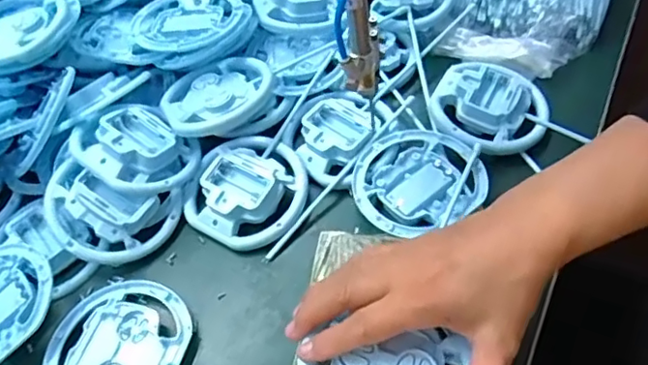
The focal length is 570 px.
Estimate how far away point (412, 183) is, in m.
0.459
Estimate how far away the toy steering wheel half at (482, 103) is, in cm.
49.9
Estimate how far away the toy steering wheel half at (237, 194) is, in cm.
47.5
